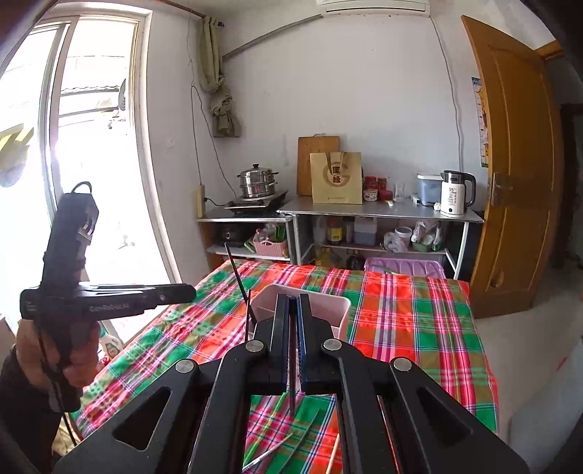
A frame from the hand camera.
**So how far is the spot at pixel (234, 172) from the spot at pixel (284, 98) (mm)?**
751 mm.

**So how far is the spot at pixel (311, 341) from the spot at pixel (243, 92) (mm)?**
1957 mm.

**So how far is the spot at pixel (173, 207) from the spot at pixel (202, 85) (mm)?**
967 mm.

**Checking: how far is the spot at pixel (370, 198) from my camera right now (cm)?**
136.6 cm.

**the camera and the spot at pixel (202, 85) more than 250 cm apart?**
No.

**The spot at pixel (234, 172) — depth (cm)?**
182.1 cm.

